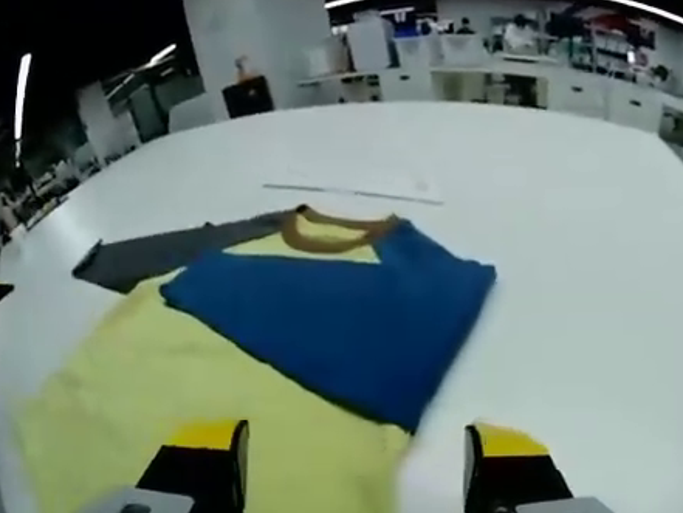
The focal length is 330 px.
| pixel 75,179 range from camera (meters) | 3.75 |
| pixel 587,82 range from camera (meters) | 1.41 |
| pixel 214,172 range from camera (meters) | 0.65 |
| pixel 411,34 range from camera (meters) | 2.08 |
